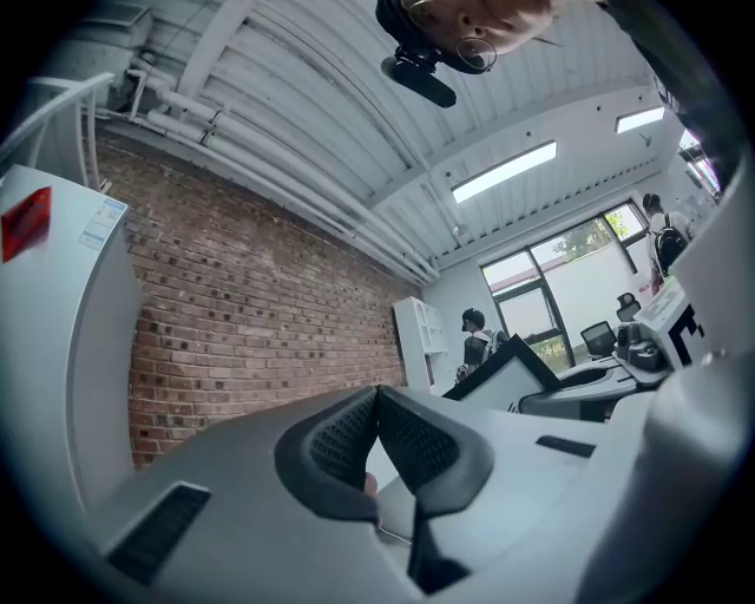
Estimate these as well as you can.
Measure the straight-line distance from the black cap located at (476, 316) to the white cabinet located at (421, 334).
676mm.

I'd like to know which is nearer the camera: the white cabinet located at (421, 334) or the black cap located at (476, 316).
The black cap.

